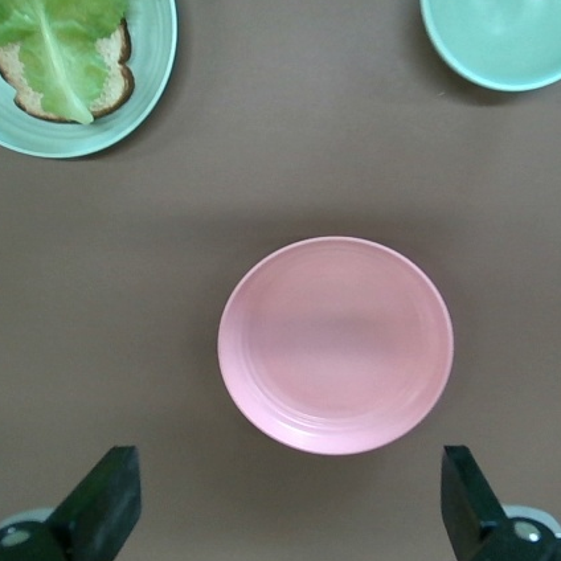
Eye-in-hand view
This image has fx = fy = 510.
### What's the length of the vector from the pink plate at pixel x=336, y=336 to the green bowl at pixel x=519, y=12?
~0.298 m

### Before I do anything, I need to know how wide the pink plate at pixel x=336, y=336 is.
~0.198 m

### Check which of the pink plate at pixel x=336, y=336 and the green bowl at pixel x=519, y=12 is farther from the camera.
the pink plate

